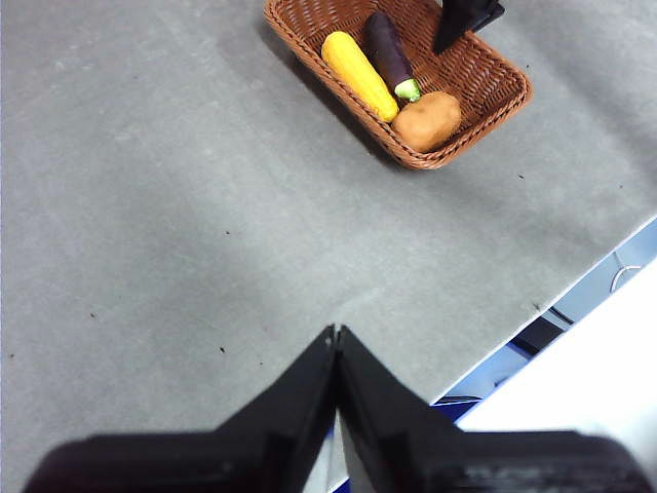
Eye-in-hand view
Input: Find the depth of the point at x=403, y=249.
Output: 49.4 centimeters.
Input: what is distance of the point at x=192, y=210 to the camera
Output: 49.0 centimeters.
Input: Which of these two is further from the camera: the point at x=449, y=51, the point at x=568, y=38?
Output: The point at x=568, y=38.
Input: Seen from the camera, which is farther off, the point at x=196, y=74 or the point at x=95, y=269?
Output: The point at x=196, y=74.
